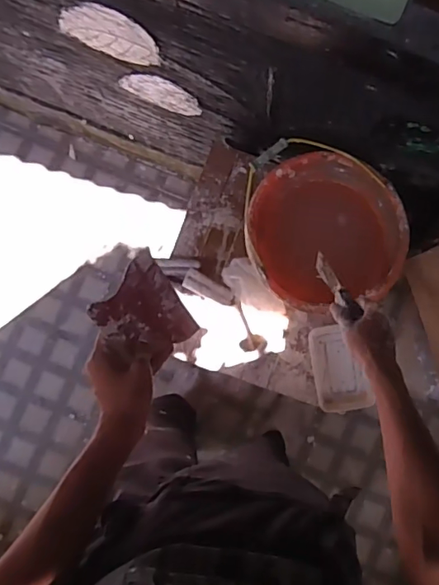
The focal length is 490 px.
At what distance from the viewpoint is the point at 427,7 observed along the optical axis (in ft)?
1.808

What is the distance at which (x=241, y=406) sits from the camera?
1416 mm

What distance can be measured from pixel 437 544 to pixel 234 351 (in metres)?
0.623

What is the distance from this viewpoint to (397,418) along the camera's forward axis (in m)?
0.521

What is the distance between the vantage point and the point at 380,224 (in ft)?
2.828

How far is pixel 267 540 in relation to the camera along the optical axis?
0.446 meters

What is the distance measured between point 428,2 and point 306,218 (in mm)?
437

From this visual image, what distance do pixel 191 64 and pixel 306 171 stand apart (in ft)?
0.852

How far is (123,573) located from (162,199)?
1.228 m

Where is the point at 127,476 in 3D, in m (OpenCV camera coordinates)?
(-0.103, 0.229, 0.628)

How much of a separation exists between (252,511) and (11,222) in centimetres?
135.9

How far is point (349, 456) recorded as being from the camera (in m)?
1.323

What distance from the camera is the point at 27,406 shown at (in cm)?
148.5

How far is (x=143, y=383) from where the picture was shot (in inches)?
22.16

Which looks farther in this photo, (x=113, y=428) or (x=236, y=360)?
(x=236, y=360)

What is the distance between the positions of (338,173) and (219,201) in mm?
279

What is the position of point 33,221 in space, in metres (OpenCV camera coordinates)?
(-0.518, -0.204, 1.607)

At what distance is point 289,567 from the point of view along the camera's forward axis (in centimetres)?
41.6

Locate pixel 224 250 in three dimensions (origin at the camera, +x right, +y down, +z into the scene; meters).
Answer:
(0.027, -0.085, 1.046)
